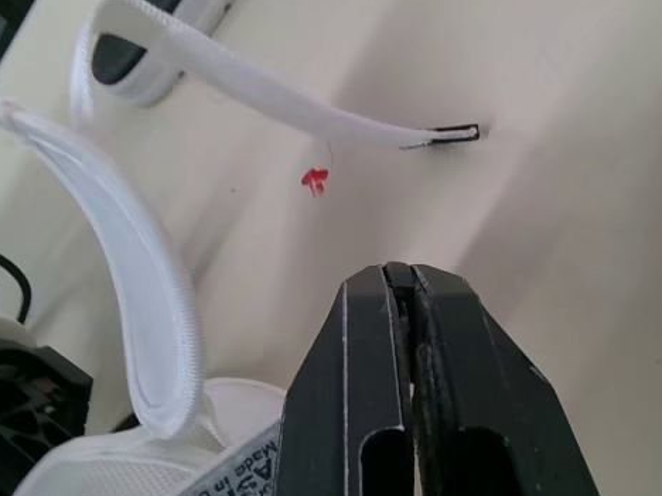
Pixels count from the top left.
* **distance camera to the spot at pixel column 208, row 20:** 11.5 inches
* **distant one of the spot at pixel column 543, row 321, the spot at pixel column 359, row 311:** the spot at pixel column 543, row 321
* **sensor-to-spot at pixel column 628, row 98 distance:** 5.2 inches
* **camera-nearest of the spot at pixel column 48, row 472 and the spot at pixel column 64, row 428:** the spot at pixel column 48, row 472
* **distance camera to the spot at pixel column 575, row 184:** 5.3 inches
